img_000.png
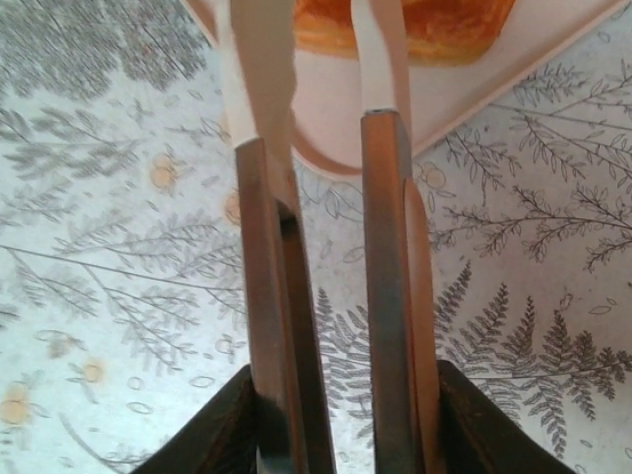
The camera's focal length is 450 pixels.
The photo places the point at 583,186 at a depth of 19 centimetres.
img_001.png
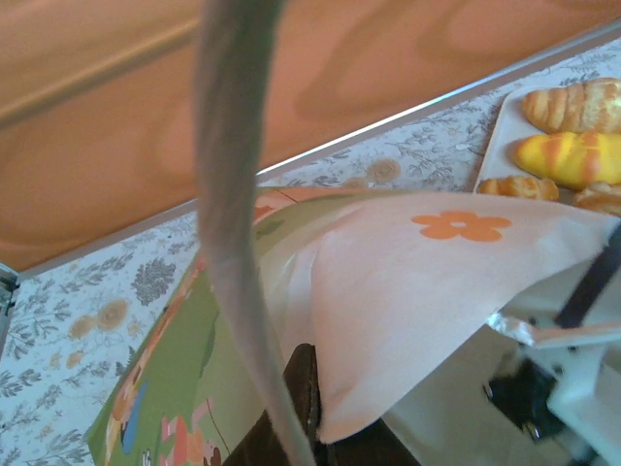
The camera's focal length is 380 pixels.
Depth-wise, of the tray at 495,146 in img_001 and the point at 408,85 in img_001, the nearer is the tray at 495,146 in img_001.
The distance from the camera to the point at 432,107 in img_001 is 49 centimetres.
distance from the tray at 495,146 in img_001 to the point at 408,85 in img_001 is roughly 15 centimetres
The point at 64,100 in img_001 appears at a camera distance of 40 centimetres.
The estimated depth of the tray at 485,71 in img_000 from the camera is 20 centimetres.
